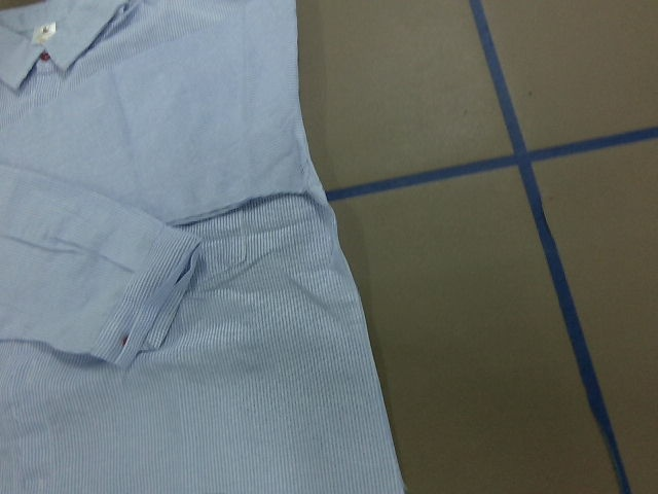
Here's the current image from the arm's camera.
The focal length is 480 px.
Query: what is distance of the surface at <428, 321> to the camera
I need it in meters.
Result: It's 0.35 meters away.
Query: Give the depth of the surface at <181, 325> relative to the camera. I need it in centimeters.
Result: 38 centimeters.
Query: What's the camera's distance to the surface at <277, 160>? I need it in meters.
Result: Around 0.40 meters.
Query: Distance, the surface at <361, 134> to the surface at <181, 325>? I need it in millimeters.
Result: My estimate is 218 millimeters.
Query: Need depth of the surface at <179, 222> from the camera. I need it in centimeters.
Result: Estimated at 41 centimeters.
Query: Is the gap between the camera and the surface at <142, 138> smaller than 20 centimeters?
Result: no
